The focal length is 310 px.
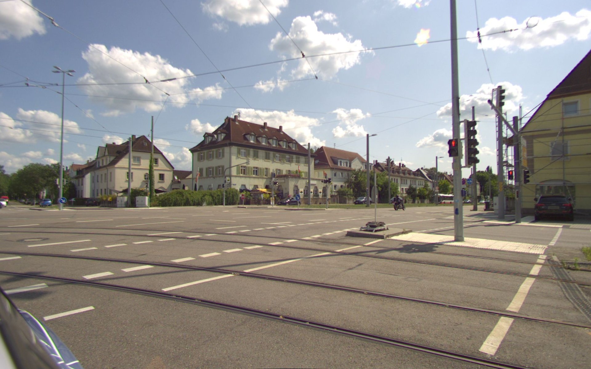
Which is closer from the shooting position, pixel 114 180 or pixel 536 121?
pixel 536 121

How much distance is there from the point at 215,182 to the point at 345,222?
41789 millimetres

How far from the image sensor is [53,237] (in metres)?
9.70

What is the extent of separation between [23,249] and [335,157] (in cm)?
7468

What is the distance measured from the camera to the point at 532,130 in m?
23.6

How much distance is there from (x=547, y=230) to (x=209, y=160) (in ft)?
166

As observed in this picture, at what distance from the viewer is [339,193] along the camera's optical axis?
7157 centimetres

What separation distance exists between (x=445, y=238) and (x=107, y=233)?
37.5 feet

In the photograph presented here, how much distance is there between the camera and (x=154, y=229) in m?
12.2

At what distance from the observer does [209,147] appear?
183ft

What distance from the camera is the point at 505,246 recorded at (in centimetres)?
855

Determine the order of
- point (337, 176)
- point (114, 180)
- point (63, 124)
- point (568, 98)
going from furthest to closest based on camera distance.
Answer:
1. point (337, 176)
2. point (114, 180)
3. point (63, 124)
4. point (568, 98)

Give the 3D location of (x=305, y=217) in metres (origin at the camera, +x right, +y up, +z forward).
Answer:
(0.97, -2.16, 20.06)

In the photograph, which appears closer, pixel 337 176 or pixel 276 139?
pixel 276 139

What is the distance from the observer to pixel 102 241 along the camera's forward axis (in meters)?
8.99

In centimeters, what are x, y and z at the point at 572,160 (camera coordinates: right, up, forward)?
(2078, 163, 2263)

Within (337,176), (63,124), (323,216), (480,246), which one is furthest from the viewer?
(337,176)

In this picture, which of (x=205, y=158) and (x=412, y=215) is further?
(x=205, y=158)

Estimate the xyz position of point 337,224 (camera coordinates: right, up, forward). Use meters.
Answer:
(2.27, -1.96, 15.02)

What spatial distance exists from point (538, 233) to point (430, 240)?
6866 millimetres

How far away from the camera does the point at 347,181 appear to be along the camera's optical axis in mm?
74407

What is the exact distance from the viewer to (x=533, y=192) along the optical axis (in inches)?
950

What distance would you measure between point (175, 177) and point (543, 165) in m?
59.5
